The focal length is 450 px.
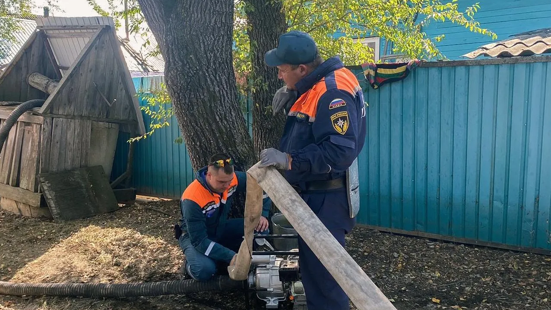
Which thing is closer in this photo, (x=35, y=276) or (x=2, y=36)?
(x=35, y=276)

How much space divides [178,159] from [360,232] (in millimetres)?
3272

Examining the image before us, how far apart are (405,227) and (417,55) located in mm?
2441

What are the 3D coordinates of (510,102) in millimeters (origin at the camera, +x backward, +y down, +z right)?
(-4590, -528, 2360)

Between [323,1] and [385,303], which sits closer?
[385,303]

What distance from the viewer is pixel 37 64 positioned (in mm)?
7823

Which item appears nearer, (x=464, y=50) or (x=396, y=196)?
(x=396, y=196)

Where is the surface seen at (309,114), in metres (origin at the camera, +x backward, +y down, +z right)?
(-2.48, -0.23, 0.19)

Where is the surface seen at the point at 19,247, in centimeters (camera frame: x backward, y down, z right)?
(-503, 107, -295)

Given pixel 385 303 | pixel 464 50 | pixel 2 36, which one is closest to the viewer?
pixel 385 303

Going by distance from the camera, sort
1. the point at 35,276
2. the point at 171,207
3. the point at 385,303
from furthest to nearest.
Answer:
the point at 171,207, the point at 35,276, the point at 385,303

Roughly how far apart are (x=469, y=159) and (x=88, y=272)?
4.09 metres

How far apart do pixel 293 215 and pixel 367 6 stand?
169 inches

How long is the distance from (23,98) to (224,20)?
561 cm

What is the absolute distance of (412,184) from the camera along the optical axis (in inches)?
204

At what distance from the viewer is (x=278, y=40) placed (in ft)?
16.2

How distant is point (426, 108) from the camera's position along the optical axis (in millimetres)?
5048

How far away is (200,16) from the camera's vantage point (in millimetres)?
3748

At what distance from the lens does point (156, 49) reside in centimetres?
571

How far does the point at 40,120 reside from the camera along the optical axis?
5.99 m

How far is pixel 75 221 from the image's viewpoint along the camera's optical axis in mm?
5945

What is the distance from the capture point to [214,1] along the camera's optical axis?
12.4ft

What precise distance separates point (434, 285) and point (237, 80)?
308 cm
